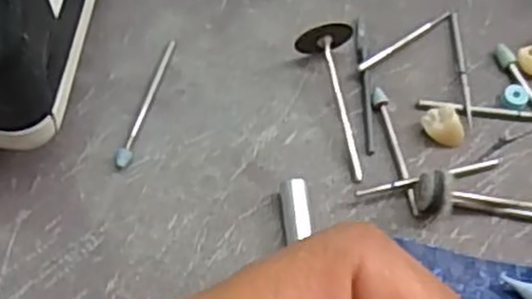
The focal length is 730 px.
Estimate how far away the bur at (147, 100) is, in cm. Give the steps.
Endpoints: (175, 42), (116, 170)
Real size ≈ 4.2 cm
Size in the image = √((175 − 116)² + (170 − 42)²) = 141 px
Depth = focal length × real size / size in the image = 730 × 4.2 / 141 = 21.7 cm
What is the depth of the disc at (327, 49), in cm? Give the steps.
Endpoints: (343, 22), (355, 184)
Real size ≈ 4.7 cm
Size in the image = √((355 − 343)² + (184 − 22)²) = 162 px
Depth = focal length × real size / size in the image = 730 × 4.7 / 162 = 21.2 cm
